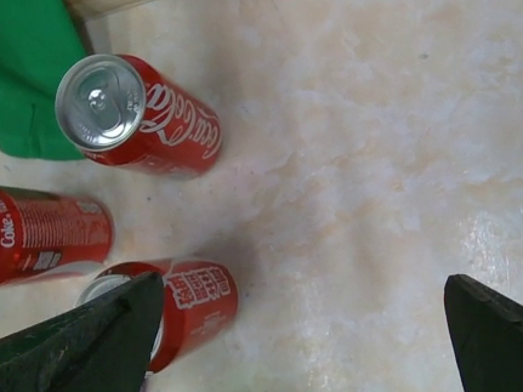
gripper opening for the Coca-Cola can @ 130,120: 2in
